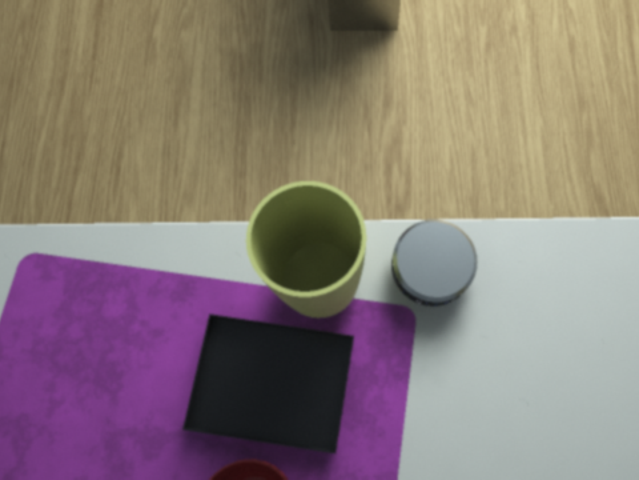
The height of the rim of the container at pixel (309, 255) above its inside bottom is 14.8 cm.
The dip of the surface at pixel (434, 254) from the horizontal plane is 0°.
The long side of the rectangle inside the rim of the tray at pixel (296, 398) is 14.2 cm.
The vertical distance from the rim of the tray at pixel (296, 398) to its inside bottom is 1.4 cm.
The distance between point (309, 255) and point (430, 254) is 12.6 cm.
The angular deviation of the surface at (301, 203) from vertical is 1°.
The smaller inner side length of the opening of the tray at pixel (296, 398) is 10.7 cm.
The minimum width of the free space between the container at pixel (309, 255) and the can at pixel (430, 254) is 3.2 cm.
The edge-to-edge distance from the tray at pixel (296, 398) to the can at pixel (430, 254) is 6.6 cm.
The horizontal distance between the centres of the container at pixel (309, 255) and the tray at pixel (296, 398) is 11.2 cm.
